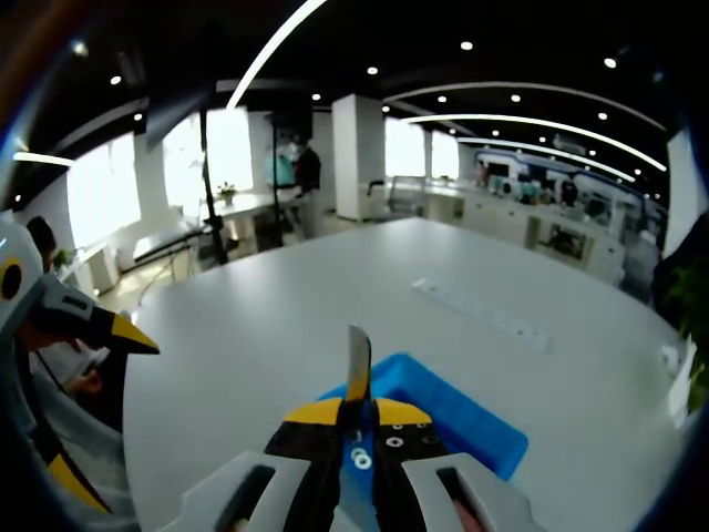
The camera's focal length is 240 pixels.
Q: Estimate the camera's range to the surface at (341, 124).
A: about 308.0 cm
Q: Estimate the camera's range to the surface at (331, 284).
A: about 49.7 cm
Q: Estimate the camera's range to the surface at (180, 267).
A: about 234.8 cm
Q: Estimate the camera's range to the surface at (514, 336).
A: about 32.0 cm
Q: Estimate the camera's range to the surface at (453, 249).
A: about 68.6 cm
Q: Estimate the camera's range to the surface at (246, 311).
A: about 40.3 cm
